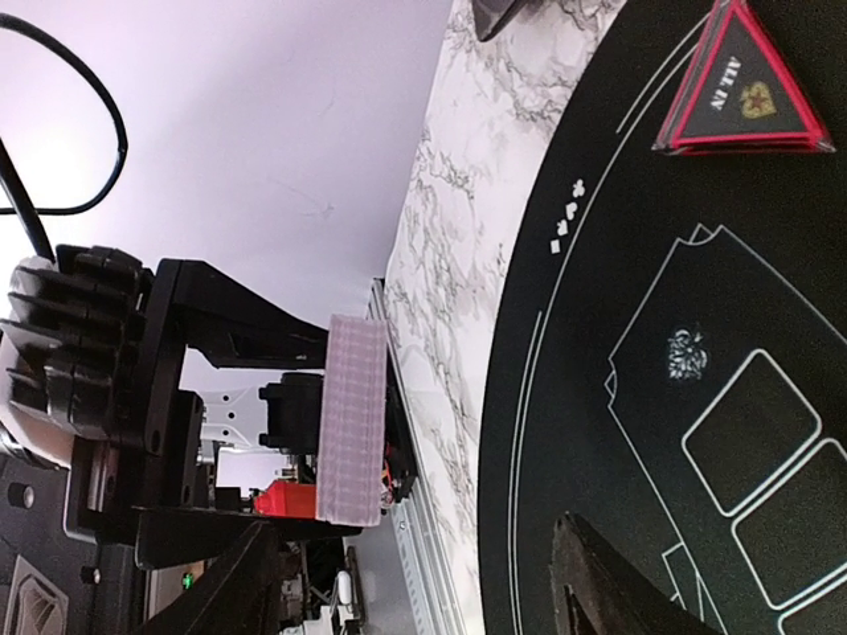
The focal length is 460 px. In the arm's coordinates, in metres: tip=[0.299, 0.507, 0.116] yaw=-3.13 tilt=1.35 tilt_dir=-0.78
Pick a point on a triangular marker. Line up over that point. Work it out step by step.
Triangular marker: at (739, 99)
Where the gripper would land: (702, 494)
Offset right in the picture: about 0.053 m
Offset up in the picture: about 0.115 m
Picture right, in the arm's axes = (cos(yaw), sin(yaw)) = (cos(-3.13), sin(-3.13)) = (-1.000, -0.012)
Picture up, in the arm's axes = (-sin(yaw), cos(yaw)) = (0.012, -1.000)
Move = offset right * picture right + offset up * picture up = 0.053 * (-1.000, -0.012) + 0.115 * (0.012, -1.000) = (-0.052, -0.116) m
New position = tip + move = (0.299, 0.507) + (-0.052, -0.116) = (0.247, 0.391) m
Length of the move = sqrt((-0.052)^2 + (-0.116)^2) = 0.127 m
Lined up before the move (within 0.02 m)? 0.127 >= 0.02, so no
